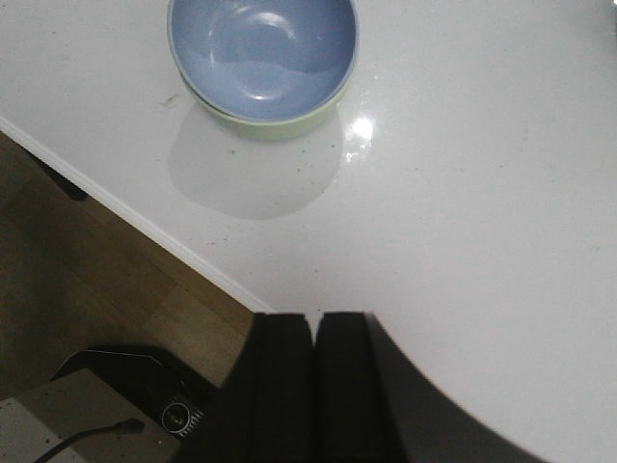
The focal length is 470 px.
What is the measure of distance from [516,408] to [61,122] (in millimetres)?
406

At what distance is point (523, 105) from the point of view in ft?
1.327

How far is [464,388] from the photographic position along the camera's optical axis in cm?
32.3

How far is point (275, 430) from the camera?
7.5 centimetres

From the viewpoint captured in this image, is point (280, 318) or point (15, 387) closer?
point (280, 318)

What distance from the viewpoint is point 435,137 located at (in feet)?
1.288

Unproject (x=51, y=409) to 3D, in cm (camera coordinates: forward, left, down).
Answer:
(73.2, 38.8, 28.9)

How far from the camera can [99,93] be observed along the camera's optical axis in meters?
0.406

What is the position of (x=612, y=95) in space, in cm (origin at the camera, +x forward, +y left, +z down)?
(40.9, -26.2, -10.6)

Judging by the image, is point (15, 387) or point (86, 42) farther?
point (15, 387)

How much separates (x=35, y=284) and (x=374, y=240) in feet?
3.435

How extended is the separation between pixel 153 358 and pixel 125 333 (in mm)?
110

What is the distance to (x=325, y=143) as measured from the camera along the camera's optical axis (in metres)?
0.390

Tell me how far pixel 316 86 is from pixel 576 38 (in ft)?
0.813

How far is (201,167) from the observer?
1.250 feet

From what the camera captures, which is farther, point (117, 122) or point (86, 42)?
point (86, 42)

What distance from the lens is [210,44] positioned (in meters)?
0.369

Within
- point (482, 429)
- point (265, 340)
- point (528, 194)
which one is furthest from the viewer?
point (528, 194)

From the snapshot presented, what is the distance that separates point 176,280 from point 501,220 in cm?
90.8

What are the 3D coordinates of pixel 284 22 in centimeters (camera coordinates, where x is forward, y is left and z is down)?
(38.7, 1.7, -16.0)

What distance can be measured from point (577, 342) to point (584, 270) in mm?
54

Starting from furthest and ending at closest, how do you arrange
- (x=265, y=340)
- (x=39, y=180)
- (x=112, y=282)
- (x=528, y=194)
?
(x=39, y=180)
(x=112, y=282)
(x=528, y=194)
(x=265, y=340)

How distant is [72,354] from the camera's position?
3.502 ft
